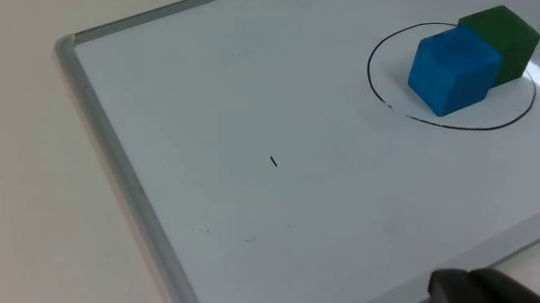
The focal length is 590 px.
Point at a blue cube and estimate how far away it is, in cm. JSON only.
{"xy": [456, 67], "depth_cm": 48.1}
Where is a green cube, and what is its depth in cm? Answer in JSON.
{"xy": [498, 25], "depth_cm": 51.3}
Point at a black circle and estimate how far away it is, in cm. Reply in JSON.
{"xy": [430, 123], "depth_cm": 51.0}
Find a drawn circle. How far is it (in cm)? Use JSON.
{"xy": [508, 102], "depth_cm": 52.4}
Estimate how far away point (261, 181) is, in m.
0.47
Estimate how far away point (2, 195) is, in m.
0.47
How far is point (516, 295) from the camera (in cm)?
10.4
